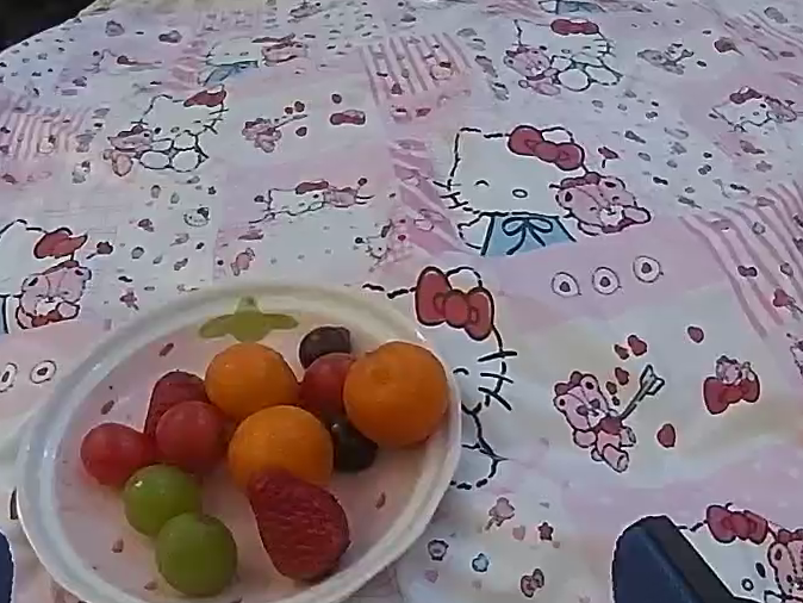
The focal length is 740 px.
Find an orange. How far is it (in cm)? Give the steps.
Position in the image: (397, 397)
Edge pixels: (360, 430), (434, 356)
Size in the image = sqrt((434 - 360)**2 + (430 - 356)**2) = 105 px
True size ~ 4.2 cm
Depth = focal length * true size / size in the image = 740 * 4.2 / 105 = 29.6 cm
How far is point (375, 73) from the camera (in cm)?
57.7
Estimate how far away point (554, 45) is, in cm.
55.4
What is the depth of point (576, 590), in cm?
23.2
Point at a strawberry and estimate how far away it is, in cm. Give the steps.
Position in the image: (297, 515)
Edge pixels: (286, 472), (318, 578)
Size in the image = sqrt((318 - 286)**2 + (578 - 472)**2) = 111 px
True size ~ 4.3 cm
Depth = focal length * true size / size in the image = 740 * 4.3 / 111 = 28.7 cm
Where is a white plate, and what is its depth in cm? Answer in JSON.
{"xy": [79, 532], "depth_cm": 29.9}
